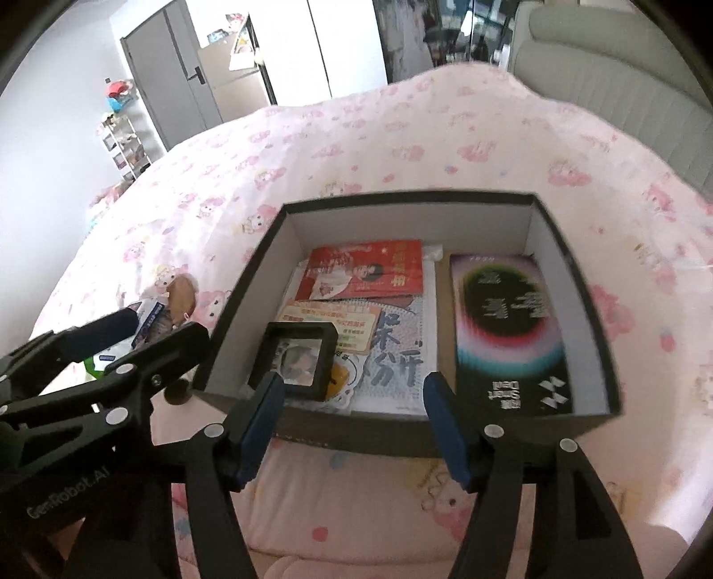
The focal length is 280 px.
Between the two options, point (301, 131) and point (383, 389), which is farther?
point (301, 131)

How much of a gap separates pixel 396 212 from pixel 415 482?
271 millimetres

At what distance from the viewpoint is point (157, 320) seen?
0.35 metres

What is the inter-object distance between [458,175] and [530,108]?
40.3cm

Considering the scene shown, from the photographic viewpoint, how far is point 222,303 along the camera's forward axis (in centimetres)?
34.9

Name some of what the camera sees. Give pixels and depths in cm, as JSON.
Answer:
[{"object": "box", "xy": [250, 285], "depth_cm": 24.7}]

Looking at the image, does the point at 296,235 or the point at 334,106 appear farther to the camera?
the point at 334,106

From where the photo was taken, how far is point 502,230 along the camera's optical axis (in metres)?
0.27

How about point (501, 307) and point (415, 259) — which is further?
point (415, 259)

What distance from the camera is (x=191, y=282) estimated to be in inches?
15.60

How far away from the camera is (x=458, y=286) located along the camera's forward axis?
25.8 centimetres

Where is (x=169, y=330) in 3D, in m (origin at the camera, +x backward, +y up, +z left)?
(-0.343, -0.037, 0.271)

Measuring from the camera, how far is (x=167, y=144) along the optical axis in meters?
1.96

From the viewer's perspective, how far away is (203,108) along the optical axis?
1.74 m

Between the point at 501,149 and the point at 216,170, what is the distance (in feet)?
2.41

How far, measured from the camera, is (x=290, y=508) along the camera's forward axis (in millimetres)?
200

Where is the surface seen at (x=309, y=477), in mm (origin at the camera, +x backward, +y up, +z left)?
(-216, -159, 39)

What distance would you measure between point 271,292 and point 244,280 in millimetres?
47
